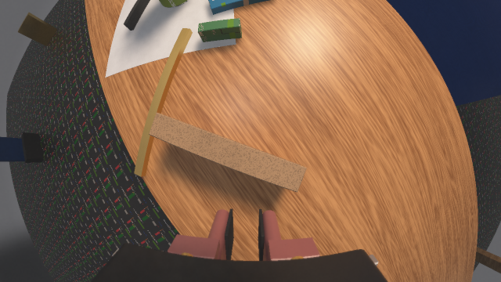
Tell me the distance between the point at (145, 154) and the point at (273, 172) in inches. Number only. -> 7
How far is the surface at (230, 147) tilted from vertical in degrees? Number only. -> 90
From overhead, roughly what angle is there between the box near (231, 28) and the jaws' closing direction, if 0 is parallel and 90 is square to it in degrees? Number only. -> 3
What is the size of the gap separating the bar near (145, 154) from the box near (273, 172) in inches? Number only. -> 1
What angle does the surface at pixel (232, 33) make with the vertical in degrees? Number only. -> 0
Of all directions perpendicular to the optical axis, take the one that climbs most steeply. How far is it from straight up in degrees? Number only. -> 86
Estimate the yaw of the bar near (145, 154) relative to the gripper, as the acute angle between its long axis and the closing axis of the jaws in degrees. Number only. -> 74
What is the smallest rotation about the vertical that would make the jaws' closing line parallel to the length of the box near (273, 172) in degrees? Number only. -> 19
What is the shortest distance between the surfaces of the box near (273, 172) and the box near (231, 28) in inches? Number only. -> 5
